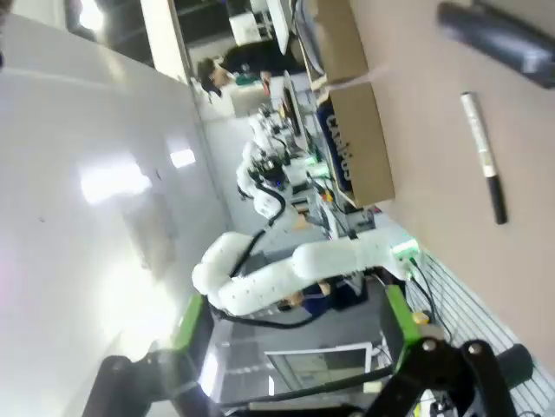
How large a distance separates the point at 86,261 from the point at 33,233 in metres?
0.520

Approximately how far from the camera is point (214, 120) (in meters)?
5.663

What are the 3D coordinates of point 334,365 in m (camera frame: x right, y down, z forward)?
(0.202, 0.544, 1.014)

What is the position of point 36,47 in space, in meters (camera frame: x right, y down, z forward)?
(-1.782, -1.225, 1.570)

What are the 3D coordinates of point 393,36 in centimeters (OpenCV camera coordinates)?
(17.1, -26.2, 38.9)

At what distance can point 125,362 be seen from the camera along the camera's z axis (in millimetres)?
90

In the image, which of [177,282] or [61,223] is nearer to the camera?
[61,223]

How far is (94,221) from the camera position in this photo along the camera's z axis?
2146mm

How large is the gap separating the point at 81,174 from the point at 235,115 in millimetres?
3979

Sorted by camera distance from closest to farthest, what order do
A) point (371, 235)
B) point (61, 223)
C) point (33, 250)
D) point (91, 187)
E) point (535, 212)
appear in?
point (535, 212), point (371, 235), point (33, 250), point (61, 223), point (91, 187)

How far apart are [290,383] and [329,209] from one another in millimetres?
1682

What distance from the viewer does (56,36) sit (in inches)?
70.83

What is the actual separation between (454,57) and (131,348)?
8.725 feet

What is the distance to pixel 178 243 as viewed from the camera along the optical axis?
359.4cm

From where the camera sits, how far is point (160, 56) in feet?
16.349

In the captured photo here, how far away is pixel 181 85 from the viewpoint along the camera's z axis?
4.971m

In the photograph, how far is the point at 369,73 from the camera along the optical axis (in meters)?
0.544

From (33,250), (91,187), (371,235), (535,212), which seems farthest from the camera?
(91,187)

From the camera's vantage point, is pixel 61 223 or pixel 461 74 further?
pixel 61 223

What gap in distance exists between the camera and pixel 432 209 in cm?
44.2

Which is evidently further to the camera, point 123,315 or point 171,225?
point 171,225

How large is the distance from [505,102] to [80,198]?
2.473m
